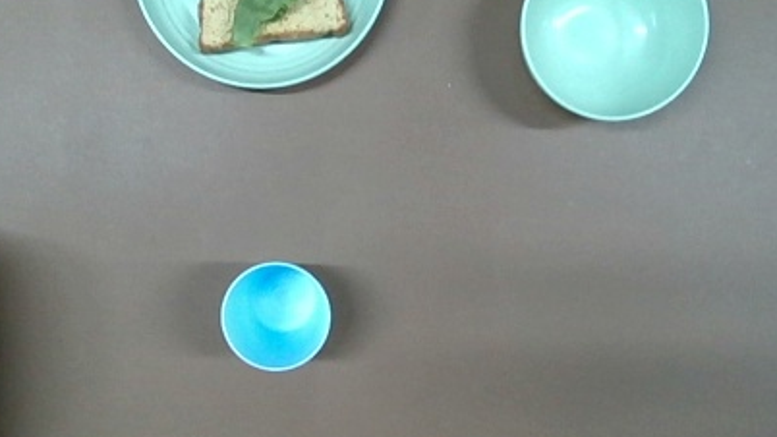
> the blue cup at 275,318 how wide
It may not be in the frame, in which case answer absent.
approx. 83 mm
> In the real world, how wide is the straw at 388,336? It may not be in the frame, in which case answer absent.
absent
